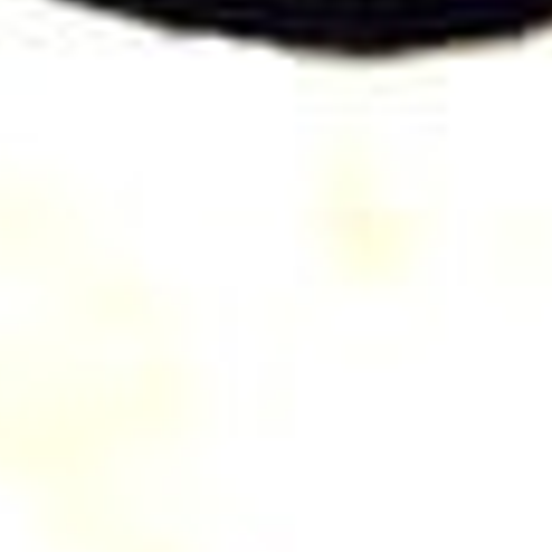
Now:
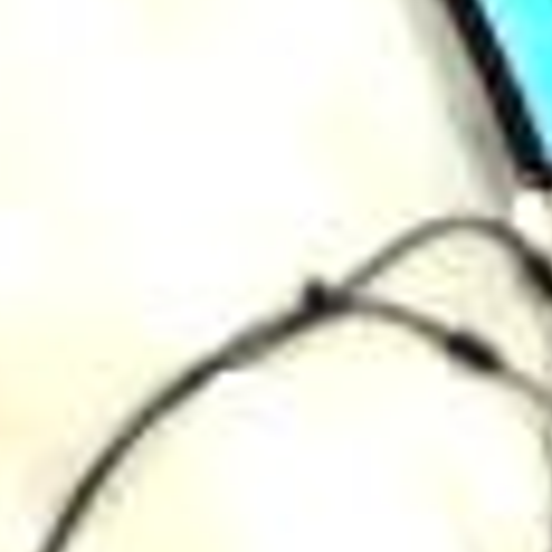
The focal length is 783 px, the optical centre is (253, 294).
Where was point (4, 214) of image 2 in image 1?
out of view
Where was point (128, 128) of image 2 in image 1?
out of view
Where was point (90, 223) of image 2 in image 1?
out of view
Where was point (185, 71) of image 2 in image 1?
out of view
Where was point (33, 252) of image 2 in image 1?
out of view
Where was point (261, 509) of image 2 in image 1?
out of view
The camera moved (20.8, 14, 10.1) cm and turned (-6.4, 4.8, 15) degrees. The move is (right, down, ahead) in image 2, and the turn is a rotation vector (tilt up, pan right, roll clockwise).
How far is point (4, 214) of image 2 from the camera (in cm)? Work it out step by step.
Match in image 1: out of view, so can't triangulate
Estimated depth ≈ 23.6 cm
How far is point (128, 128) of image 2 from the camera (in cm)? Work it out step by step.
Match in image 1: out of view, so can't triangulate
Estimated depth ≈ 25.5 cm
